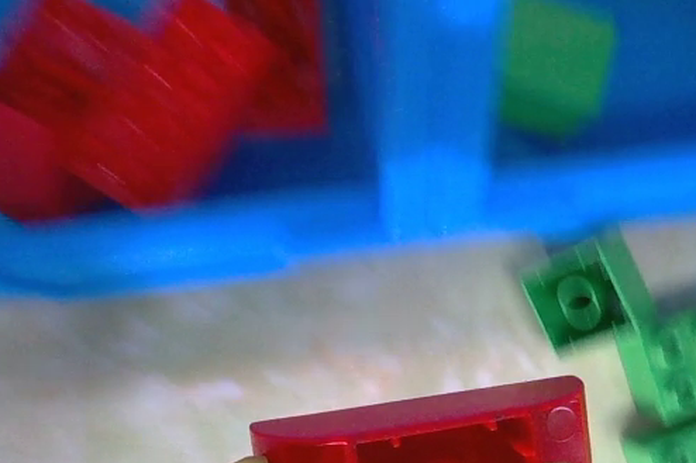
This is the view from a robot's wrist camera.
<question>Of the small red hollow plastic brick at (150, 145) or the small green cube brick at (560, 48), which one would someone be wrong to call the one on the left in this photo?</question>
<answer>the small green cube brick</answer>
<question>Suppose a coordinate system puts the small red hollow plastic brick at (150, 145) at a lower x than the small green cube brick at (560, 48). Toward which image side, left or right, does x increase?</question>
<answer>right</answer>
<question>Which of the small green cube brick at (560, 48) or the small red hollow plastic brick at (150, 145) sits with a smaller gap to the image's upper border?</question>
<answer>the small green cube brick</answer>
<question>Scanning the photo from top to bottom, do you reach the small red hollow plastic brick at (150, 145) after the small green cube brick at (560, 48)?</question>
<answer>yes</answer>
